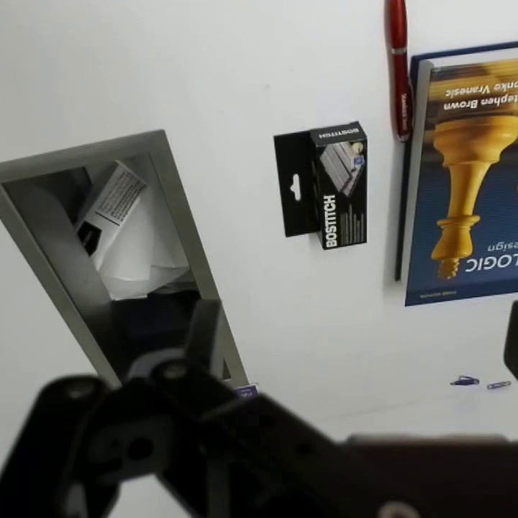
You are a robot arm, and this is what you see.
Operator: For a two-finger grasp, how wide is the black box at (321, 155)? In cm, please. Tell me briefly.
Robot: Somewhere near 7.7cm.
